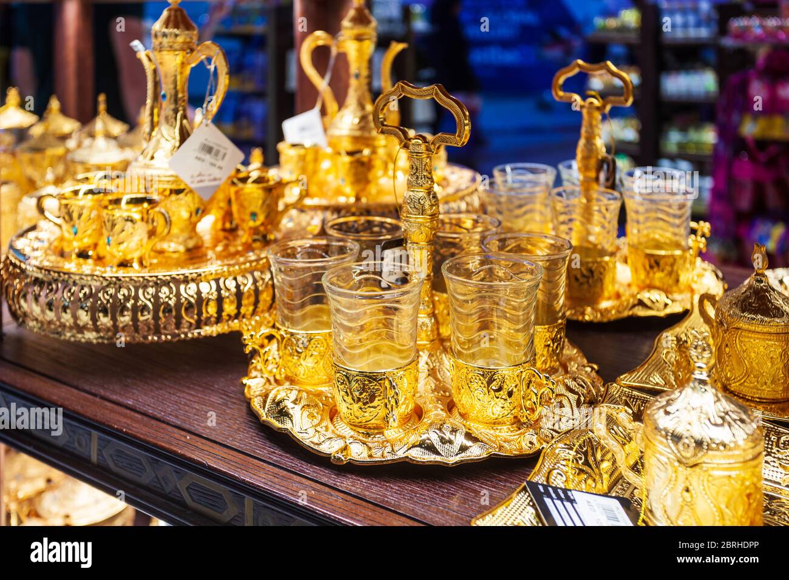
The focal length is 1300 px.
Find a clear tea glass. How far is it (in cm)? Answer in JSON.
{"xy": [547, 287], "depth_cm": 92.2}
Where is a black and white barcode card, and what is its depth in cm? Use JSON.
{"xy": [580, 507], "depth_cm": 77.8}
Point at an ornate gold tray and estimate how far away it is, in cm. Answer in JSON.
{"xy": [428, 417], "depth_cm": 88.2}
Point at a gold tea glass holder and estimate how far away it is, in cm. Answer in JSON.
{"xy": [389, 378], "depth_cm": 84.7}
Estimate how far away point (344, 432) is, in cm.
87.2
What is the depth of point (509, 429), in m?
0.867
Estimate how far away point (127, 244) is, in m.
1.020
